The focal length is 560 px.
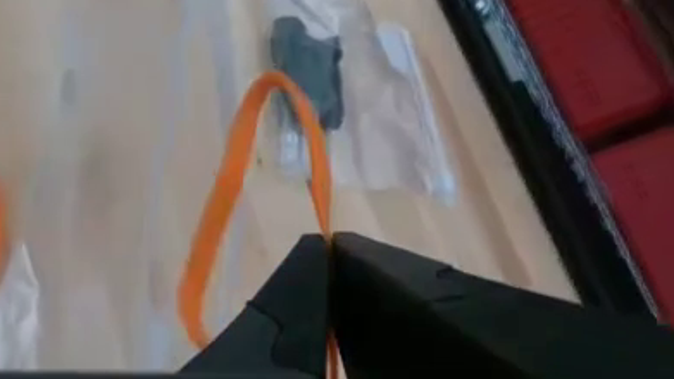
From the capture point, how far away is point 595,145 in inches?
52.37

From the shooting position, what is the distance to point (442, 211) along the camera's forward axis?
41.4 cm

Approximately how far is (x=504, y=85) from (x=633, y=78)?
91.6cm

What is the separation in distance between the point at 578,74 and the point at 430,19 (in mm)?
940

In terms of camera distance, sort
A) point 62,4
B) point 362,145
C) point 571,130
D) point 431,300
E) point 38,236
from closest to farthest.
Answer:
point 431,300 → point 38,236 → point 62,4 → point 362,145 → point 571,130

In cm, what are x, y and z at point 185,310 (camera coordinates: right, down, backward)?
(-7.1, 5.7, -25.8)

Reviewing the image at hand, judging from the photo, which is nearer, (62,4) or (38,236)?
(38,236)

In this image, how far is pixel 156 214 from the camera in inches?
10.85

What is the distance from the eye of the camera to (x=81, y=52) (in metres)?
0.282

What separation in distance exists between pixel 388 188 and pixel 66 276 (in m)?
0.219

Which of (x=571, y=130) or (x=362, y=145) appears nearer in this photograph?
(x=362, y=145)

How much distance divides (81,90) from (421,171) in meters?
0.242

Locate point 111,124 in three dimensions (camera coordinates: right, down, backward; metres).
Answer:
(-0.118, -0.034, -0.278)

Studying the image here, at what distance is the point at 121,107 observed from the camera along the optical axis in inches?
11.21

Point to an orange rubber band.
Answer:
(243,190)

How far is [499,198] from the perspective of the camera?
1.520 ft

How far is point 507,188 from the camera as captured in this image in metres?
0.477

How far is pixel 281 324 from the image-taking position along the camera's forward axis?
0.230 ft
